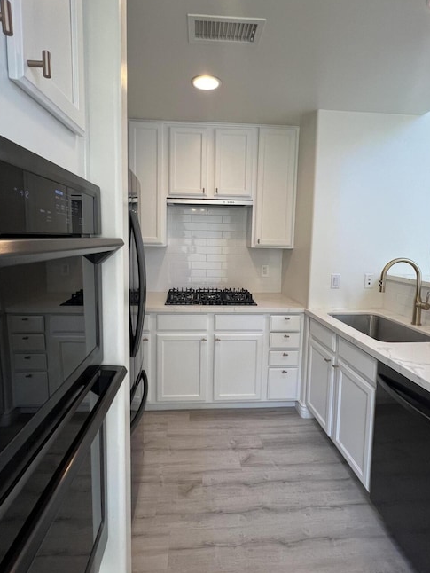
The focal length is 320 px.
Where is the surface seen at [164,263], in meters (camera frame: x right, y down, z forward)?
(-0.50, -0.24, 3.13)

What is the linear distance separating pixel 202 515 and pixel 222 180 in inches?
94.3

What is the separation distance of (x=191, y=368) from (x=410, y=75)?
8.42 feet

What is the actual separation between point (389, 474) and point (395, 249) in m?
1.72

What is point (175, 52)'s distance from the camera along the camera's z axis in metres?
1.67

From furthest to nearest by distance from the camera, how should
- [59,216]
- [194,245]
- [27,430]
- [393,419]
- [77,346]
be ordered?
[194,245] > [393,419] > [77,346] > [59,216] > [27,430]

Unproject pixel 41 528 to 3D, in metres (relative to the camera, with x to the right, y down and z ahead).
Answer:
(-0.27, 0.37, 0.51)

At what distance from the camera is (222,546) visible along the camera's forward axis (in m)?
1.62

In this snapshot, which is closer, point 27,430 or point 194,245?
point 27,430

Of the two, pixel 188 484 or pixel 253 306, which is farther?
pixel 253 306

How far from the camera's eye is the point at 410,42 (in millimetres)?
1557

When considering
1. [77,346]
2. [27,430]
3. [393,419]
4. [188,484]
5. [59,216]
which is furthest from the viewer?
[188,484]

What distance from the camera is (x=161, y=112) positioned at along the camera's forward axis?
2500 millimetres

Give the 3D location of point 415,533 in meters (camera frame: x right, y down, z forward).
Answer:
(0.87, 1.07, 1.45)

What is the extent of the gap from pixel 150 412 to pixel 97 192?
2319 millimetres

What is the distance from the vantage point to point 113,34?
0.88 meters

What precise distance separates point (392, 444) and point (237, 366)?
1.32 metres

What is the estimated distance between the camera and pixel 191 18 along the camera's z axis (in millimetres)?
1392

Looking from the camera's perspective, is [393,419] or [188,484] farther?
[188,484]

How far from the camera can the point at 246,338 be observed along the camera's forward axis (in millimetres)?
2687

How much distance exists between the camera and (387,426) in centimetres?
163

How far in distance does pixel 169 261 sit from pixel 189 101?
1433mm

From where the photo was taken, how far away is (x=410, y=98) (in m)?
2.18
